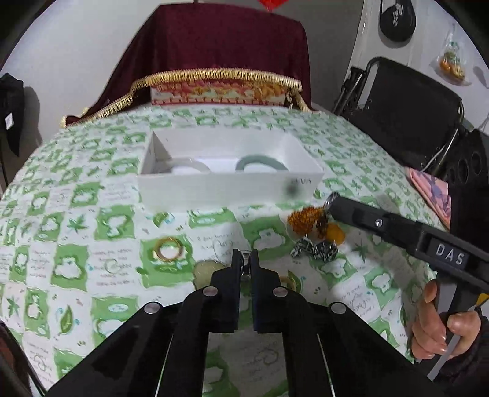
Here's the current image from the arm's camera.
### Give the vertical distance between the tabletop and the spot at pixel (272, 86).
~0.060 meters

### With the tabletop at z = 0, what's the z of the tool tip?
~0.020 meters

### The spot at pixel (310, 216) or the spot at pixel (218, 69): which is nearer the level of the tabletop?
the spot at pixel (310, 216)

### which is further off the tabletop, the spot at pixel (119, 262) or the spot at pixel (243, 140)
the spot at pixel (243, 140)

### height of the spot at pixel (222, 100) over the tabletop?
~0.000 meters

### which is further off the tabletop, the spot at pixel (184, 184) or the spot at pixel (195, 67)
the spot at pixel (195, 67)

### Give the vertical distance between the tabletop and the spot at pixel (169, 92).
~0.024 meters

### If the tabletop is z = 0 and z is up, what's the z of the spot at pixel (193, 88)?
~0.033 meters

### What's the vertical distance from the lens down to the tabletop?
~0.137 meters

